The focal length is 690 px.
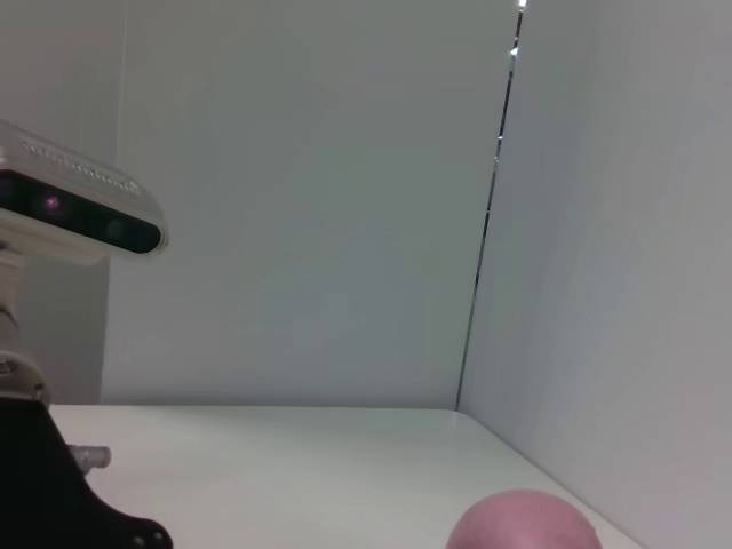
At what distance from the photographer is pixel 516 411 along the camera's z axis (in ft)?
2.352

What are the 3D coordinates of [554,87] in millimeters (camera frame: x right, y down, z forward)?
(179, -187, 691)

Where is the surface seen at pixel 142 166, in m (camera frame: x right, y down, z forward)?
(-0.223, -0.106, 0.672)

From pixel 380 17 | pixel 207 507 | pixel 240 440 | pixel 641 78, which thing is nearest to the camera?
pixel 207 507

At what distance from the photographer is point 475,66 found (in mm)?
759

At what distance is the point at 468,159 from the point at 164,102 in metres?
0.328

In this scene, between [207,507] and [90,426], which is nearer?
[207,507]

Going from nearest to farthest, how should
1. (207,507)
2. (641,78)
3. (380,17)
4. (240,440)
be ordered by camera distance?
1. (207,507)
2. (641,78)
3. (240,440)
4. (380,17)

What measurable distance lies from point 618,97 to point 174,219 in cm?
42.9

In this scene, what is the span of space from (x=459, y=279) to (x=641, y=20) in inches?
13.17

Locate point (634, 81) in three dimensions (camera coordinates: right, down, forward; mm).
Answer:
(218, -163, 585)

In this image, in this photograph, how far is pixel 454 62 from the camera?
2.464 feet

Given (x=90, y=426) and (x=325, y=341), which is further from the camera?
(x=325, y=341)

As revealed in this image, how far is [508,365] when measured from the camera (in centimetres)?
73.6

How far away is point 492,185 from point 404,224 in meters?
0.113

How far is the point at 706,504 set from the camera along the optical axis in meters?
0.488

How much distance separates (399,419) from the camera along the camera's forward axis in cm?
76.4

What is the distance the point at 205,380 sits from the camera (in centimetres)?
73.2

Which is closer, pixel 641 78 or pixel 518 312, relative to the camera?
pixel 641 78

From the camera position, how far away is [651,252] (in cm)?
55.1

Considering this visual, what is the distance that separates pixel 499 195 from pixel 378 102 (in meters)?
0.170

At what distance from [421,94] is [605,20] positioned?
0.200 metres

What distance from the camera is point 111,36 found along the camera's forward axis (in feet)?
2.124
